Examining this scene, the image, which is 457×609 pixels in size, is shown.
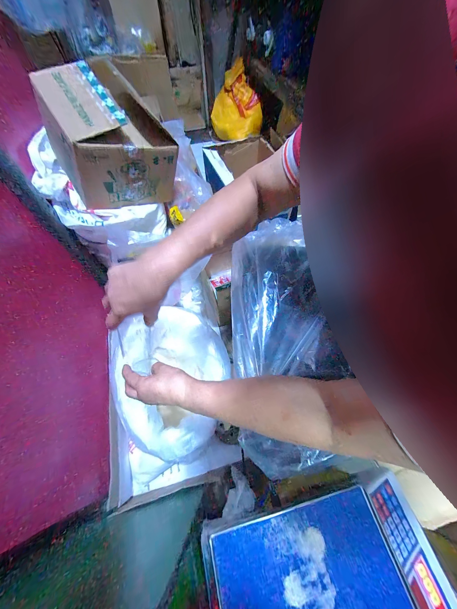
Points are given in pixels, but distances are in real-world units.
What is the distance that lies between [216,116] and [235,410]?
1.842 m

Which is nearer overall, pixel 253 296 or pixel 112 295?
pixel 112 295

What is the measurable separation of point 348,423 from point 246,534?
214mm

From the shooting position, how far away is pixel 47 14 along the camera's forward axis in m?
0.347

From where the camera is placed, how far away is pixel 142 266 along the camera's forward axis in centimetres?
28.1

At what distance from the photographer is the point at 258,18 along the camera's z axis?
1170 mm

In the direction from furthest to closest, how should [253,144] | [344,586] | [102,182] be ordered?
[253,144]
[102,182]
[344,586]

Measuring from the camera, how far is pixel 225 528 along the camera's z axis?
0.282 metres

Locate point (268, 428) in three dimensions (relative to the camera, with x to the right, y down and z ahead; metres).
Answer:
(0.049, 0.153, 0.256)

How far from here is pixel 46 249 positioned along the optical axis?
552mm

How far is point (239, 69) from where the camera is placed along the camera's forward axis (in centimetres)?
134.6

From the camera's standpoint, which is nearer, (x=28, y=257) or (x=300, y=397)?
(x=300, y=397)

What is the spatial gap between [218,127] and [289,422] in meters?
1.865

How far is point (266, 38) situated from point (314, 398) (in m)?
1.736

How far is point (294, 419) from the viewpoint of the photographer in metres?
0.245

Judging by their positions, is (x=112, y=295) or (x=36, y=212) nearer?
(x=112, y=295)

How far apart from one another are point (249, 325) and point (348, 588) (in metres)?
0.363

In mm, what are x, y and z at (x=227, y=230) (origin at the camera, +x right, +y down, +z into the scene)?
(-2, -108, 308)

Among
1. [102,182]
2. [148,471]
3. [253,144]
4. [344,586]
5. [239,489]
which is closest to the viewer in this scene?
[344,586]

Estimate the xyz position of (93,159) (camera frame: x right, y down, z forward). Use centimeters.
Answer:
(-28.9, -31.2, 44.8)

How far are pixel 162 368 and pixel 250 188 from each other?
318 millimetres

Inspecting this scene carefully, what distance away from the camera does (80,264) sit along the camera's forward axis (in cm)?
61.3

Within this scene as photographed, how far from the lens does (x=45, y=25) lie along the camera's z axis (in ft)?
1.193
